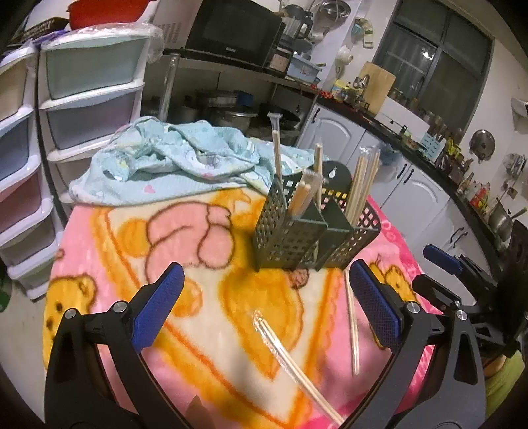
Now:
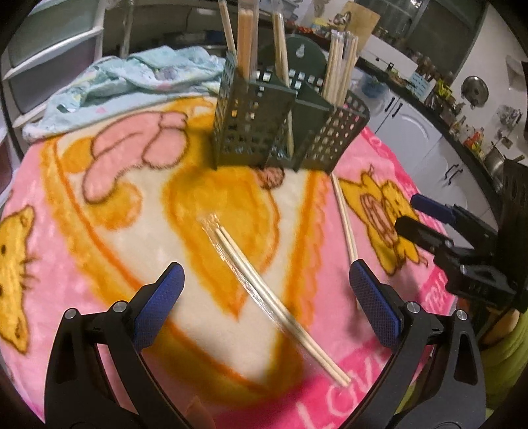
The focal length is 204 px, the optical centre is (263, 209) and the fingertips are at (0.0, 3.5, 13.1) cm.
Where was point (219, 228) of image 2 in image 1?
[262, 321]
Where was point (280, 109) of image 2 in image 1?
[313, 235]
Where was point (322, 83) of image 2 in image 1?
[346, 197]
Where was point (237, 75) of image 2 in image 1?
[287, 215]
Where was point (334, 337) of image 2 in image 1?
[335, 393]
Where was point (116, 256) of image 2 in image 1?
[184, 337]
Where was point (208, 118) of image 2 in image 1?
[248, 216]
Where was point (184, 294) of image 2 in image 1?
[237, 365]
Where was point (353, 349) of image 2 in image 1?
[349, 400]
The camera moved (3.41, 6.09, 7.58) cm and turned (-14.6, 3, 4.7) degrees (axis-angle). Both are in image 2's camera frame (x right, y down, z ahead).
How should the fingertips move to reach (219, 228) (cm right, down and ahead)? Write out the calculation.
Same point in image 1: (262, 321)
Lens distortion: significant, but it mostly cancels in the depth
Without the rotation = (262, 321) rotated by (14.6, -3, -4.7) degrees = (258, 261)
Shift in x = 258 - 219 = 39 px
Pixels from centre = 258 - 263 = -5 px
Depth = (focal length × move right - pixels from centre × move ahead) / shift = (204 × 3.41 - (-5) × 7.58) / 39 = (695.64 - (-37.9)) / 39 = 733.54 / 39 = 18.8 cm
Right of the camera = (x - centre x) × depth / focal length = (219 - 263) × 18.8 / 204 = -4.1 cm
Down from the camera = (y - centre y) × depth / focal length = (228 - 209) × 18.8 / 204 = 1.8 cm
From the fingertips = (right, down, depth) - fingertips = (-4.1, 1.8, 18.8) - (0.0, 3.5, 13.1) = (-4.1, -1.7, 5.7) cm
Would closing now pinch that exact spot? no
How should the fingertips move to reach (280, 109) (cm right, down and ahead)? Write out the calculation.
Same point in image 1: (313, 235)
Lens distortion: too large to triangulate
Estimated depth ≈ 18.4 cm
Right of the camera ≈ 1.7 cm
Down from the camera ≈ -9.9 cm
From the fingertips = (right, down, depth) - fingertips = (1.7, -9.9, 18.4) - (0.0, 3.5, 13.1) = (1.7, -13.4, 5.3) cm
Would closing now pinch that exact spot? no
